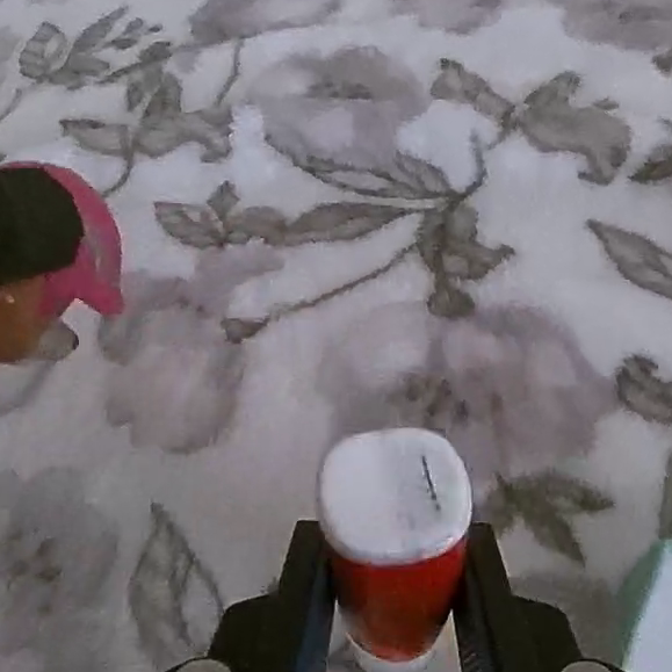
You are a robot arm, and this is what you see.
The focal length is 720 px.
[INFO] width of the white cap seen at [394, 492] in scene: 2 cm
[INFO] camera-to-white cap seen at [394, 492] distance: 9 cm
